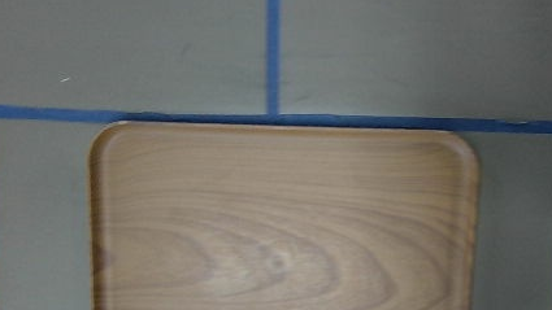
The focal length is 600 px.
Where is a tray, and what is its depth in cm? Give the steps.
Pixel: (270, 260)
Opposite edges: (92, 256), (470, 267)
Span in the image = √((470 − 92)² + (267 − 256)²) = 378 px
Actual span ≈ 30.8 cm
Distance from the camera = focal length × actual span ÷ span in the image = 600 × 30.8 ÷ 378 = 48.9 cm
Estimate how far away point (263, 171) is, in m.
0.478
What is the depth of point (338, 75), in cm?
46.5
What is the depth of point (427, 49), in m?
0.458
